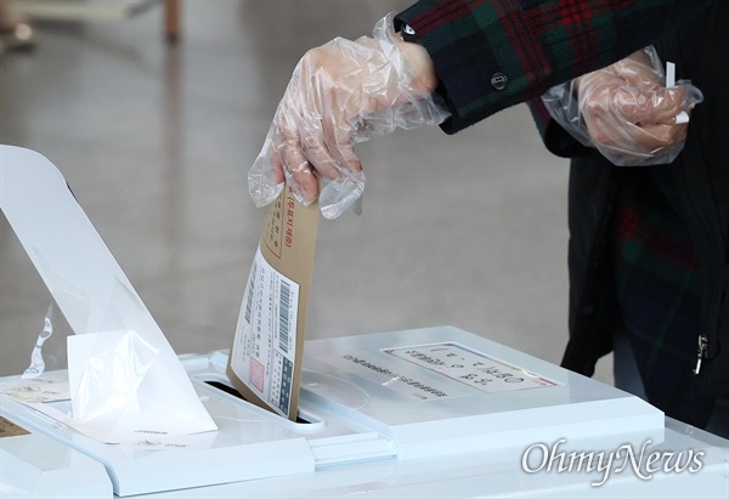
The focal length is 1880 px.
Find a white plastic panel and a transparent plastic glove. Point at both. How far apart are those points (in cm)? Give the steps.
White plastic panel: pixel (462, 400), depth: about 139.7 cm
Transparent plastic glove: pixel (340, 118), depth: about 141.6 cm
Gap across the image: about 22.9 cm
Depth gap = 141.6 - 139.7 = 1.9 cm
Distance = sqrt(gap across the image^2 + depth gap^2) = sqrt(22.9^2 + 1.9^2) = 23.0 cm
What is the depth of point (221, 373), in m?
1.549
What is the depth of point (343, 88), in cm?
141.4
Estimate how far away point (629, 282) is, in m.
1.829
